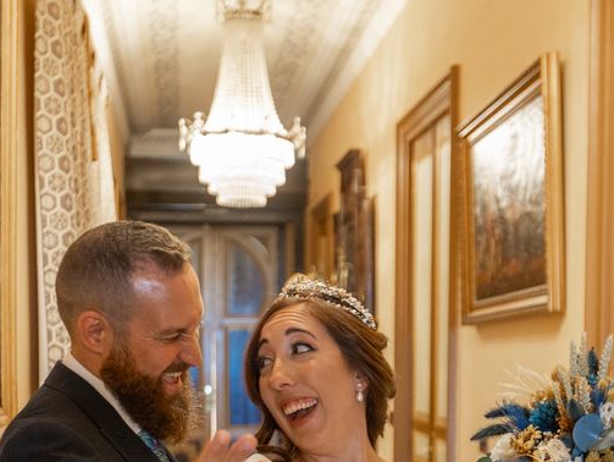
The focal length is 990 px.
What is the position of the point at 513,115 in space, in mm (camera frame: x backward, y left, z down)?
(-3865, -802, -448)

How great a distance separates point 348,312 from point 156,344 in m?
0.71

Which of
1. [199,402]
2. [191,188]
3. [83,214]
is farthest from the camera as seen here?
[191,188]

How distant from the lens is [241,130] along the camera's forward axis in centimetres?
621

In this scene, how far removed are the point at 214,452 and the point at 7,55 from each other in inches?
93.0

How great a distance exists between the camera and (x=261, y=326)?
2501 mm

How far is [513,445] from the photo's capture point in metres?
2.08

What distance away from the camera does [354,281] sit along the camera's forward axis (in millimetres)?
7049

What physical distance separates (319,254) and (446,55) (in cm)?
454

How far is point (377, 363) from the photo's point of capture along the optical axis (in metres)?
2.54

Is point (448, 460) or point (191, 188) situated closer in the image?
point (448, 460)

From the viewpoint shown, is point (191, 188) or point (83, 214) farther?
point (191, 188)

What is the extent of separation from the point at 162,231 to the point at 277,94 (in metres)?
6.59

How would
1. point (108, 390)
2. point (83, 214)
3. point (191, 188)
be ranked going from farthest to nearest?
1. point (191, 188)
2. point (83, 214)
3. point (108, 390)

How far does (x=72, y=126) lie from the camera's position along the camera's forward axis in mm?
3974

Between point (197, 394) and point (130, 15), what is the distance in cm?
472

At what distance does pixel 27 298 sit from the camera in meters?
3.83

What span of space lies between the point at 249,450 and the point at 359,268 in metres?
5.63

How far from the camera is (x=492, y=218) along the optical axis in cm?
409

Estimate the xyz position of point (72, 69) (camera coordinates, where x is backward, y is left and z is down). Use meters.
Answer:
(-4.22, 0.99, -0.68)

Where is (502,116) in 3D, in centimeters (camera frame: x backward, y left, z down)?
(-396, -78, -45)

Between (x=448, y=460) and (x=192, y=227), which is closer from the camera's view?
(x=448, y=460)

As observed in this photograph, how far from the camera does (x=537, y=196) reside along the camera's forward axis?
142 inches
